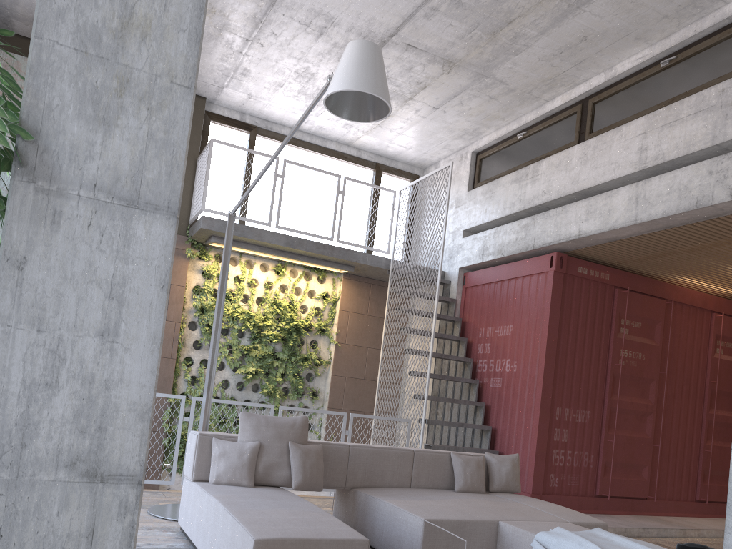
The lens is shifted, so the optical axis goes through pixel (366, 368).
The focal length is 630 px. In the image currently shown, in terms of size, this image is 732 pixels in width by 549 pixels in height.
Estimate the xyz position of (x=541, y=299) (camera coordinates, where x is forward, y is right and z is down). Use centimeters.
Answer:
(764, 214, -85)

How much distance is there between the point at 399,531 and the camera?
14.4ft

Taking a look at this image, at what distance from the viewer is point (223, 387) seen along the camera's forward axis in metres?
9.19

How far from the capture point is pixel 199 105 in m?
8.72

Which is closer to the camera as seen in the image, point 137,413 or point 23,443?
point 23,443

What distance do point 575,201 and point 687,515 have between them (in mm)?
4540

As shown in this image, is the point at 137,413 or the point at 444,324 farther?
the point at 444,324

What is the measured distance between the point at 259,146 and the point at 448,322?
3.80 metres

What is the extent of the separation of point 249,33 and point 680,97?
15.1 feet

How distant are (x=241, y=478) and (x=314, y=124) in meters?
6.44

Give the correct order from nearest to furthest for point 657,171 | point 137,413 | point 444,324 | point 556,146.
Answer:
point 137,413, point 657,171, point 556,146, point 444,324

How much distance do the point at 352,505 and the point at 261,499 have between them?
121cm

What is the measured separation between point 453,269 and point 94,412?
8064 millimetres

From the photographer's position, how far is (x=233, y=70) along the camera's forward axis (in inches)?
312

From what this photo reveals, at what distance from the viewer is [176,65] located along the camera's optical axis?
5.61 ft

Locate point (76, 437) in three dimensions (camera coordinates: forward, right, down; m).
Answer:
(1.60, -0.74, 0.17)

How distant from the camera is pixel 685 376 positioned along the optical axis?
855 centimetres

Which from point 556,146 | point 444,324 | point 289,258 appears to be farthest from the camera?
point 444,324

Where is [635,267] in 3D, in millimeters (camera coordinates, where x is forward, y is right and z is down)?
(8017, 3442, -1295)

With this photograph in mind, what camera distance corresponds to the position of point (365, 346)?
32.1 ft

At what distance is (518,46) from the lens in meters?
6.72

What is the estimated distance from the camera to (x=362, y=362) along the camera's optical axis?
9.76 m

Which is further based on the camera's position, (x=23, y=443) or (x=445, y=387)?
(x=445, y=387)
